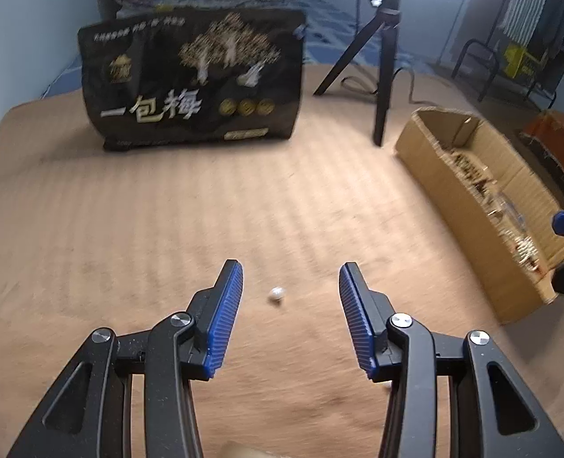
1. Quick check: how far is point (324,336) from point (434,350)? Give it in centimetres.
13.1 cm
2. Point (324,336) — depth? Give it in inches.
7.4 in
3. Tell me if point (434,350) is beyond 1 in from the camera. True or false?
true
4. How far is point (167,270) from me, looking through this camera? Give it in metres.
0.200 m
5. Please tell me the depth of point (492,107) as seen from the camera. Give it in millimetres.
1318 mm
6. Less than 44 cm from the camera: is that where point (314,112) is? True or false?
true
